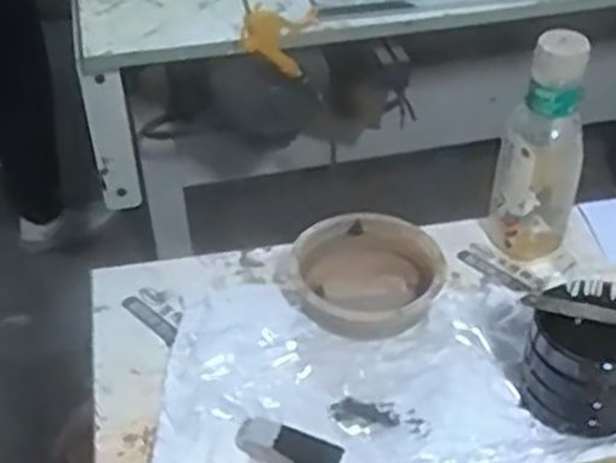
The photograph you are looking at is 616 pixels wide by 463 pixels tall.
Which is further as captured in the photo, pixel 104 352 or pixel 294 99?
pixel 294 99

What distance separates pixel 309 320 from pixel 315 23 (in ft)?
1.673

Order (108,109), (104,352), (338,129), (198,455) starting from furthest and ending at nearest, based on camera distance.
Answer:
(338,129) → (108,109) → (104,352) → (198,455)

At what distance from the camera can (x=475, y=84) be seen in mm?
1731

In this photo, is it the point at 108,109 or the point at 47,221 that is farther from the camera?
the point at 47,221

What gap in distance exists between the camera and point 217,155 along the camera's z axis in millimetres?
1696

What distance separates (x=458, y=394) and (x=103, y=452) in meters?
0.273

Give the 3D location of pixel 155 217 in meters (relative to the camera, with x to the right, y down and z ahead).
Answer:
(-0.325, -0.030, 1.843)

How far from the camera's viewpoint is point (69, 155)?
211.6 cm

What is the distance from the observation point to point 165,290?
0.769 m

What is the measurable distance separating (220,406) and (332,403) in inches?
3.43

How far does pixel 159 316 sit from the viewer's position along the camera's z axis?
750mm

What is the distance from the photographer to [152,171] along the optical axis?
173.4 centimetres

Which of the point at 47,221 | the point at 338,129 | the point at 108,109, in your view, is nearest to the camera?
the point at 108,109

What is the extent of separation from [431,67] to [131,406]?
1163 mm

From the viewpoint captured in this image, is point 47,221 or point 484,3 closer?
point 484,3

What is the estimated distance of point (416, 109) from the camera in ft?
5.816

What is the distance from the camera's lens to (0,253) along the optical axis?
7.345 feet

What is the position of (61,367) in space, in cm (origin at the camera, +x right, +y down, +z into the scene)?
(-51.1, 28.3, 179.0)

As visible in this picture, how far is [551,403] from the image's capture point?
0.654m

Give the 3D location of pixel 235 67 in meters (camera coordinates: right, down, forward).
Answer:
(-0.097, -0.221, 1.162)

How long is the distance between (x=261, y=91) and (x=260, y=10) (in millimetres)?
158

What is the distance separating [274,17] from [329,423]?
59.8cm
